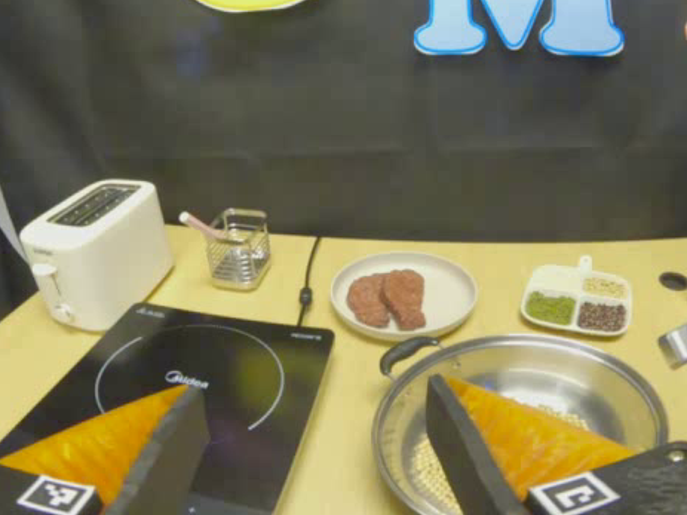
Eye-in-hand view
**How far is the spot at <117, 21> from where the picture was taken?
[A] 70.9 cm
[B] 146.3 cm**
[A]

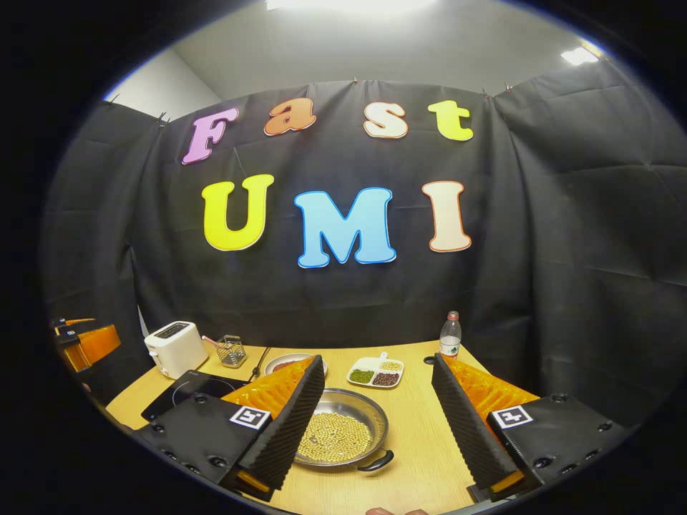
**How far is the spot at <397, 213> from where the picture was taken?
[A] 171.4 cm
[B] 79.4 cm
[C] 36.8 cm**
[B]

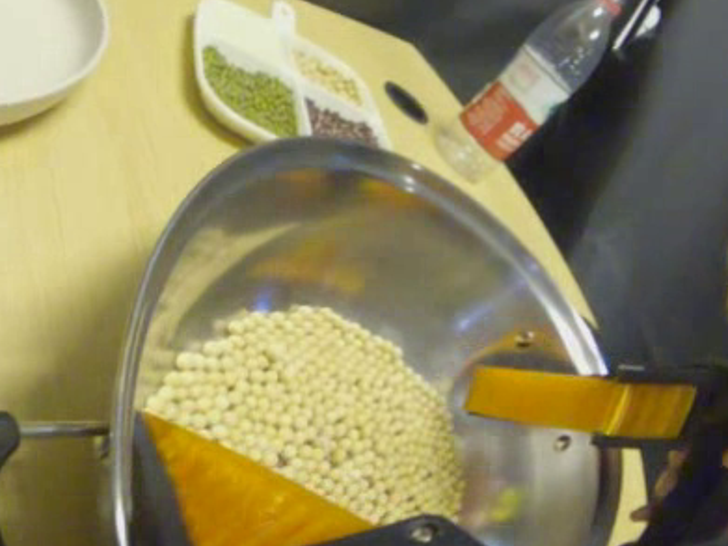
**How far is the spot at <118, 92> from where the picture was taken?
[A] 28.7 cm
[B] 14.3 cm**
[A]

